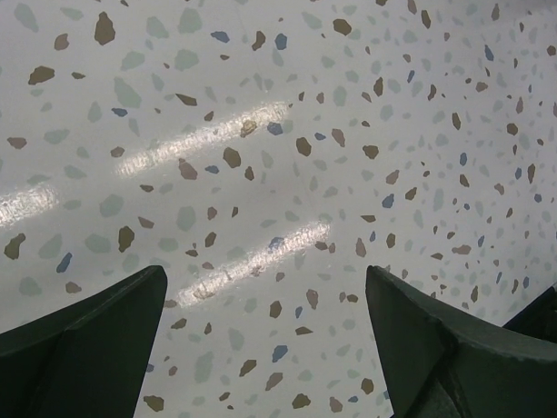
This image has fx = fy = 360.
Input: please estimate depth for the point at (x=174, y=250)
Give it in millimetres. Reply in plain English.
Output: Looking through the camera, the point at (x=174, y=250) is about 297 millimetres away.
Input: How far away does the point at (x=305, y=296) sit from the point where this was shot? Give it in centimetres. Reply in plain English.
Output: The point at (x=305, y=296) is at a depth of 34.3 centimetres.
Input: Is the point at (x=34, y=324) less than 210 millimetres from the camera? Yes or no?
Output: Yes
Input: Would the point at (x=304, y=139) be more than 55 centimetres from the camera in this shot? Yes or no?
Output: No
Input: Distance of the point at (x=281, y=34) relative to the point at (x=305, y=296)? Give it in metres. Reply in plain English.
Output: Going straight from the point at (x=305, y=296) to the point at (x=281, y=34) covers 0.249 metres.
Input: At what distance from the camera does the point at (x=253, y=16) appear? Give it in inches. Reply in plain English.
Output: Along the camera's viewing axis, the point at (x=253, y=16) is 12.6 inches out.
